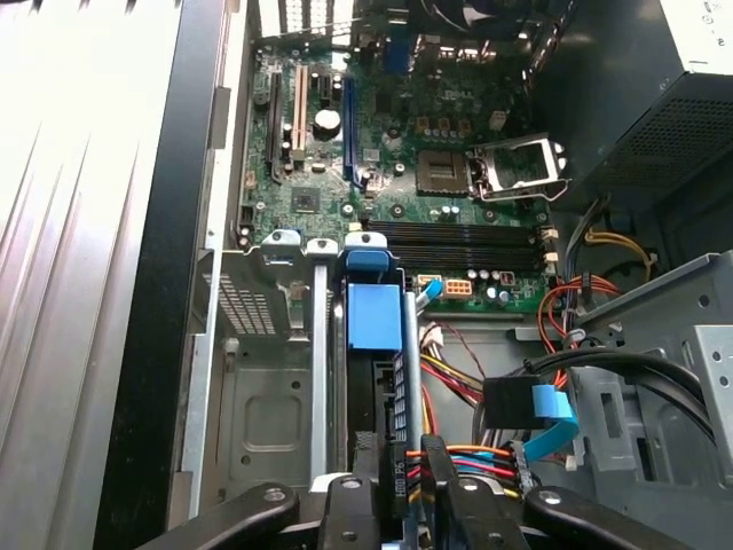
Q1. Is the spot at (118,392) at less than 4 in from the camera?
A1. no

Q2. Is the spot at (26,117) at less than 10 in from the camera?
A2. no

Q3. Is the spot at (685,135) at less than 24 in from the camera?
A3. yes

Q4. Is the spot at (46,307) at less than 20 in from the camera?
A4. yes

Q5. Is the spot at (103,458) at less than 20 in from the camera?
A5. yes

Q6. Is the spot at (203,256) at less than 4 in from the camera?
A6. no

